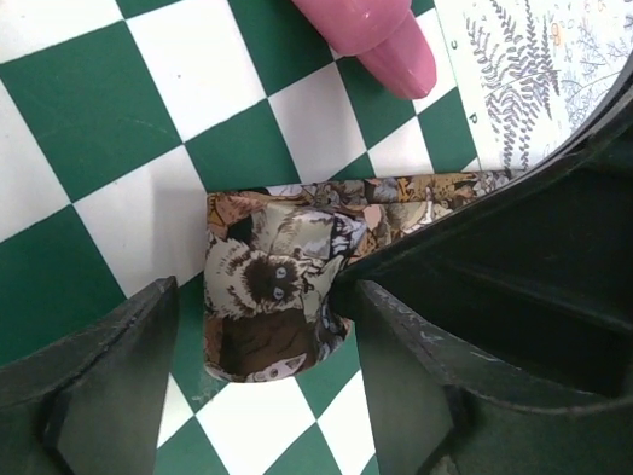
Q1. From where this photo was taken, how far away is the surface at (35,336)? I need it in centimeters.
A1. 12.4 centimeters

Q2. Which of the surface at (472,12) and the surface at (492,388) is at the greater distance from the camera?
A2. the surface at (472,12)

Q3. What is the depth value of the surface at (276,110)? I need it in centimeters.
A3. 17.4 centimeters

